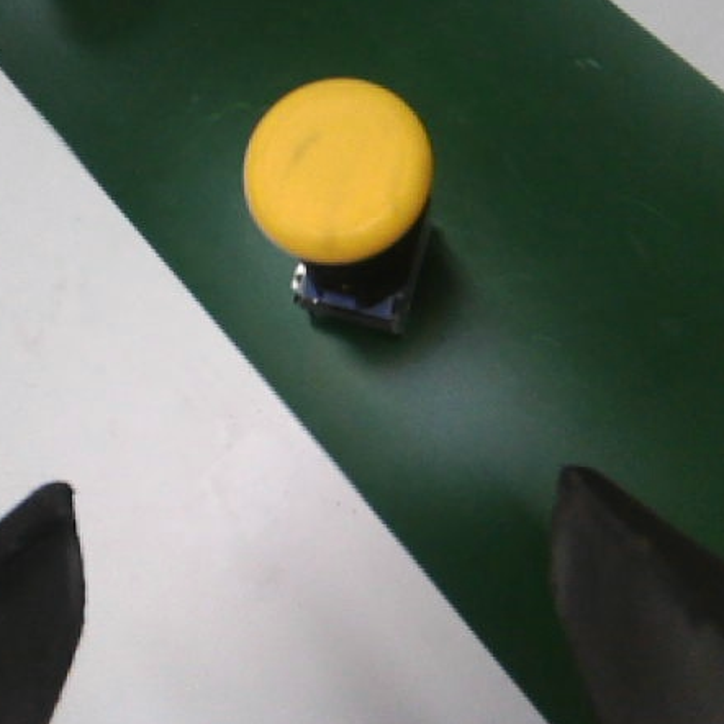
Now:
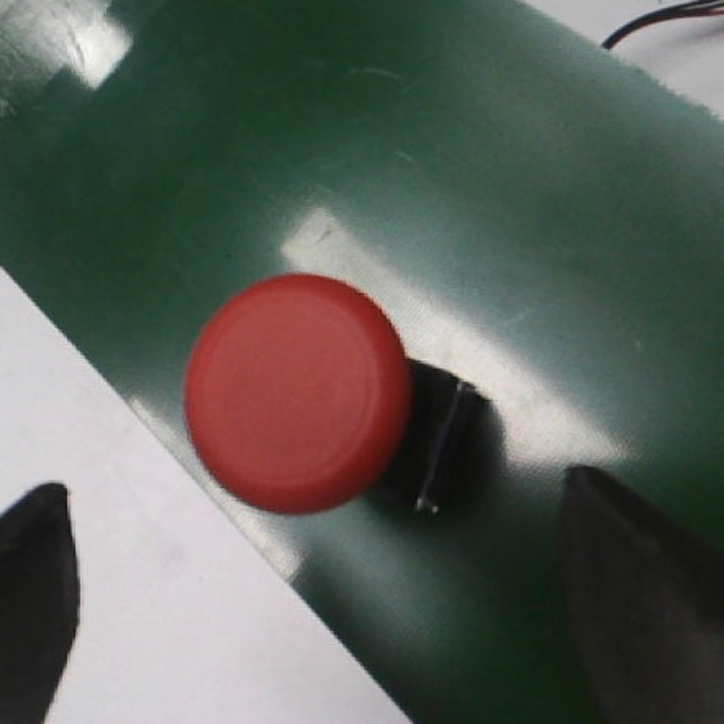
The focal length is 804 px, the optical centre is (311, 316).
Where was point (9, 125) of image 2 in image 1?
[190, 132]
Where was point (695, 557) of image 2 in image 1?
on the gripper
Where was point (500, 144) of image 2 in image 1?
[715, 239]
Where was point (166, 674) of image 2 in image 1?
[257, 695]
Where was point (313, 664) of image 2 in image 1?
[414, 698]
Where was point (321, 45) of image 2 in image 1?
[538, 112]
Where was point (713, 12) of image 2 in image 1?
out of view
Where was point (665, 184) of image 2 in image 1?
out of view
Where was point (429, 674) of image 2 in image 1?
out of view
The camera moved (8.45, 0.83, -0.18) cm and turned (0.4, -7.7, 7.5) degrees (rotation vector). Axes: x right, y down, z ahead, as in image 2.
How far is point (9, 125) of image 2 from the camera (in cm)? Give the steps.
Match in image 1: (190, 132)
Lens distortion: small
Without the rotation = (190, 132) rotated by (-0.4, 7.7, -7.5) degrees = (277, 150)
Shift in x = 277 − 9 = 268 px
Pixels from centre = 277 − 311 = -34 px
Depth = (focal length × move right − pixels from centre × move ahead) ÷ shift = (804 × 8.45 − (-34) × (-0.18)) ÷ 268 = (6793.8 − 6.12) ÷ 268 = 6787.68 ÷ 268 = 25.3 cm
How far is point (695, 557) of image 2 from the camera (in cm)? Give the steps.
Match in image 1: it moves with the camera, so can't triangulate
Depth by eye ≈ 8.7 cm
